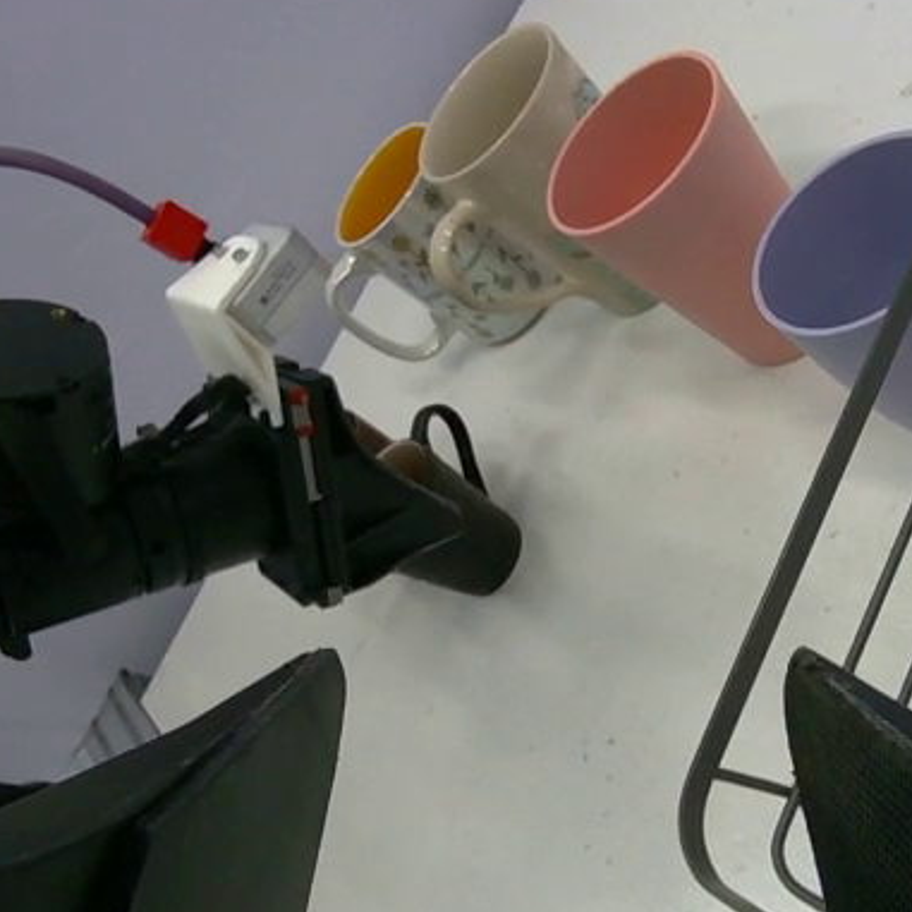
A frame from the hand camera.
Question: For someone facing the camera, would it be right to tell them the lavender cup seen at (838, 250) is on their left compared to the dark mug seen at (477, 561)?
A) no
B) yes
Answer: B) yes

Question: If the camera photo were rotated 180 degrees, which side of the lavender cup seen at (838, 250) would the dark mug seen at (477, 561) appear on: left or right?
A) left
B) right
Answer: B) right

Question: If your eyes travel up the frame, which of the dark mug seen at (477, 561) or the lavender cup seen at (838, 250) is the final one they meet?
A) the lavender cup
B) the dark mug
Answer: A) the lavender cup

